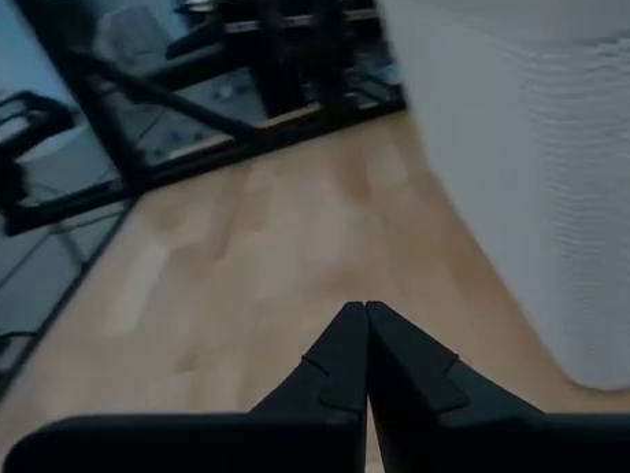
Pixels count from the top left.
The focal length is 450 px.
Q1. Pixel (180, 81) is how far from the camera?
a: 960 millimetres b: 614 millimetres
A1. a

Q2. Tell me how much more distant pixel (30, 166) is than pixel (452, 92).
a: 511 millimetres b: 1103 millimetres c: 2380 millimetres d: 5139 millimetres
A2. a

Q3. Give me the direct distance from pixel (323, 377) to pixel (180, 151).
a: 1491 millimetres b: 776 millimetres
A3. b

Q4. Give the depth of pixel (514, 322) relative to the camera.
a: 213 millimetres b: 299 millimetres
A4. b

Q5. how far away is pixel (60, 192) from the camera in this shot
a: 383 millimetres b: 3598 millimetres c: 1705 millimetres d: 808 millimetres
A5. d

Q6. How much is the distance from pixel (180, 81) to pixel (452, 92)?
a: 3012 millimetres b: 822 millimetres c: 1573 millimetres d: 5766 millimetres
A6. b

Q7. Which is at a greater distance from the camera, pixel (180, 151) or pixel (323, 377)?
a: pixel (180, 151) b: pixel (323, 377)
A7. a

